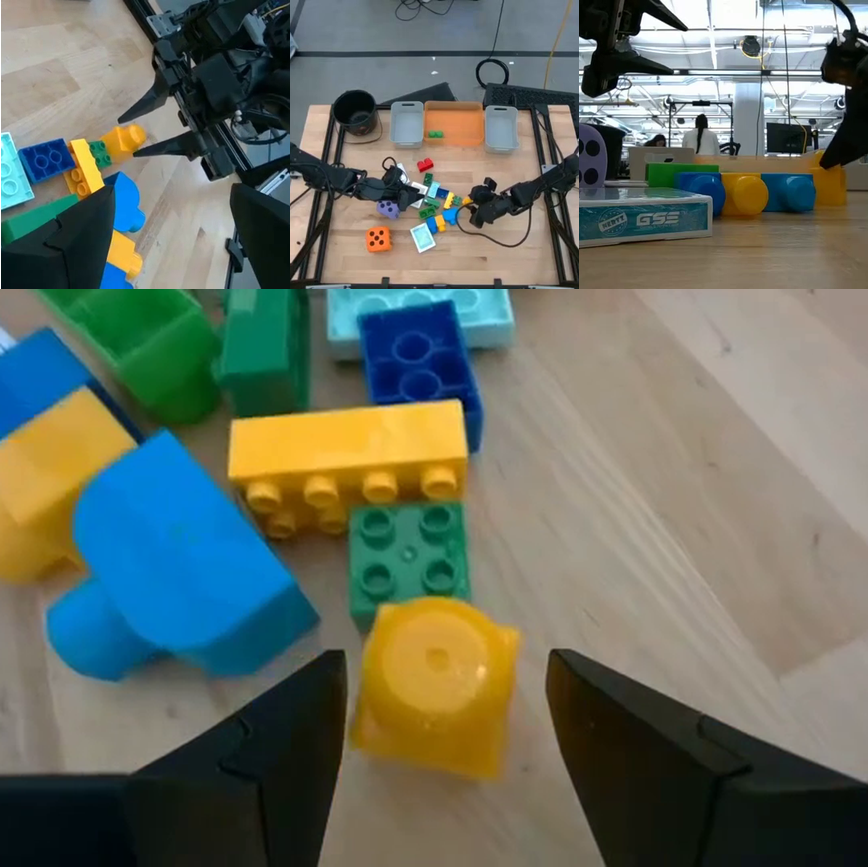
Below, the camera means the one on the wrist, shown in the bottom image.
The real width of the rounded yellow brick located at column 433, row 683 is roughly 30 mm.
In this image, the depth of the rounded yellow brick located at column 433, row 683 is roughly 93 mm.
